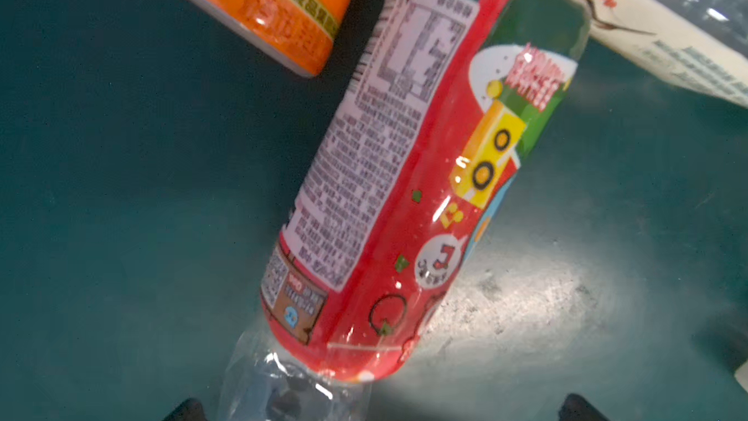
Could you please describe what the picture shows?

The picture shows a close view of a printed bottle with a clear end lying on a dark green surface, with other packaged items partly visible at the top edge.

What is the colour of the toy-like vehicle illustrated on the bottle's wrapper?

Yellow

What distance along the pointing axis separates the jaws from the red-labelled bottle at (408, 179) (cm)? Use a full sentence.

Depth-wise, along the approach, the red-labelled bottle at (408, 179) lies in front of the fingers by 3.0 cm.

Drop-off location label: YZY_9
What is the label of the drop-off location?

YZY_9

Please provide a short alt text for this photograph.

A bottle with a colourful printed wrapper lies on a dark surface among other items.

Could you tell me the side and height adjustment to line the gripper up with the red-labelled bottle at (408, 179) (cm)? Use a full sentence.

Pointing the fingers straight at the red-labelled bottle at (408, 179) calls for a shift of 0.9 cm to the right and 4.6 cm up.

